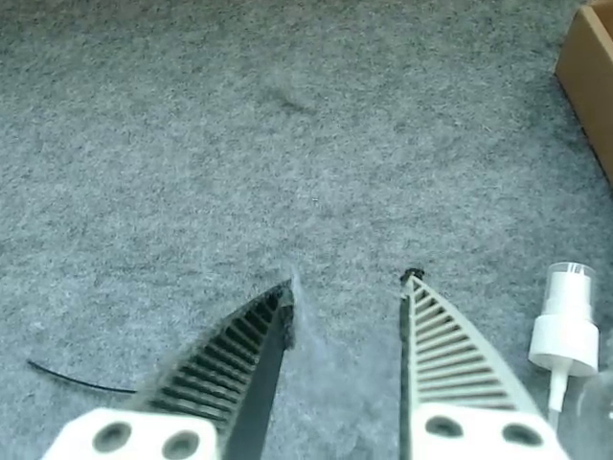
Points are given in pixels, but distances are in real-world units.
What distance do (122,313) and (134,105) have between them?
0.440 ft

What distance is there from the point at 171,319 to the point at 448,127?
0.172 meters

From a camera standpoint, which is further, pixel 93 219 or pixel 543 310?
pixel 93 219

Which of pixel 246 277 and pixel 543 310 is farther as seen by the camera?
pixel 246 277

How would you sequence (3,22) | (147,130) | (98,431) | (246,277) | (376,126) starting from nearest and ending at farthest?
1. (98,431)
2. (246,277)
3. (376,126)
4. (147,130)
5. (3,22)

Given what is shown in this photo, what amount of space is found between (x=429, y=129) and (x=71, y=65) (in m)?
0.243

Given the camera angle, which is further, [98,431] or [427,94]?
[427,94]

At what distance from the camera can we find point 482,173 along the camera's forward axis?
21.6 cm

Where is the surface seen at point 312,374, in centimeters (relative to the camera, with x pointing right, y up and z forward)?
(0.3, -6.2, 18.7)

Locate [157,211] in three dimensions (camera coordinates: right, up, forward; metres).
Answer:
(-0.081, 0.010, 0.235)

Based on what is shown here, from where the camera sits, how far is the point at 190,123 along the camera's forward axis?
0.850 ft

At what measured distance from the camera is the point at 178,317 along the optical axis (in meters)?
0.207

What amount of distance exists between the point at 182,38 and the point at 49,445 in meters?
0.247

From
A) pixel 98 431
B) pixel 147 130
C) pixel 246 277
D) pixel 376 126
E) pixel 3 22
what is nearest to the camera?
pixel 98 431

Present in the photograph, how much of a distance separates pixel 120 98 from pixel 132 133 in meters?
0.032

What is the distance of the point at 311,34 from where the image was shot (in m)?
0.276

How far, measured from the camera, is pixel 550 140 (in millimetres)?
219

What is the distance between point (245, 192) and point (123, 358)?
0.101 meters

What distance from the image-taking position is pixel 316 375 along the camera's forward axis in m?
0.186

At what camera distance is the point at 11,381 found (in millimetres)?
206

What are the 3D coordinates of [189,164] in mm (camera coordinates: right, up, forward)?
(-66, 37, 246)

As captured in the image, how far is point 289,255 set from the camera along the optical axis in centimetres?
21.3

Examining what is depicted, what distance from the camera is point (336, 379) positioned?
0.605 feet
